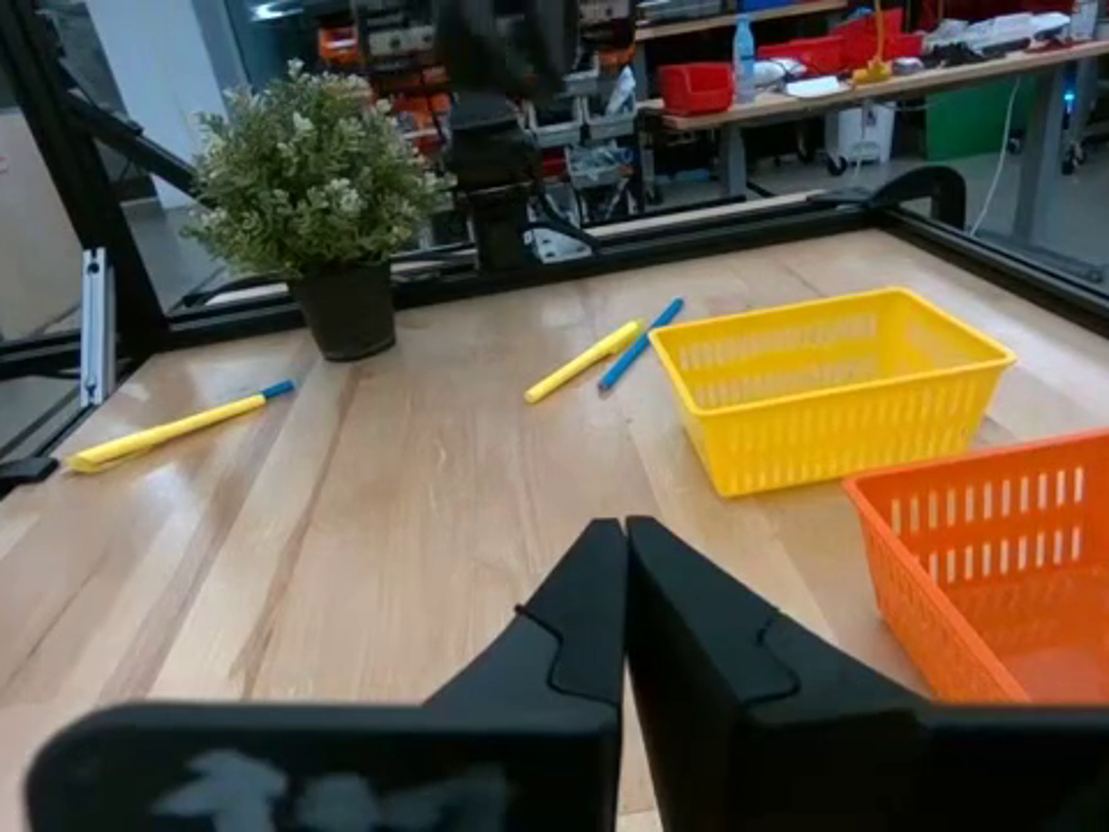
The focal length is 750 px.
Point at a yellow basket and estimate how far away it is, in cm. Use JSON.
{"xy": [858, 412], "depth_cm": 34.0}
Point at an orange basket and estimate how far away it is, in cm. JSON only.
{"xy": [1075, 562], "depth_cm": 28.7}
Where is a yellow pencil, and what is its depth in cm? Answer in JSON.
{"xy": [622, 336], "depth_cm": 56.6}
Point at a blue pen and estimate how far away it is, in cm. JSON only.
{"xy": [673, 303], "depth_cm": 62.3}
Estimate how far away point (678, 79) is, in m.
2.260
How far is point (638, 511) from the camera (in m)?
0.374
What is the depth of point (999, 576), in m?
0.288
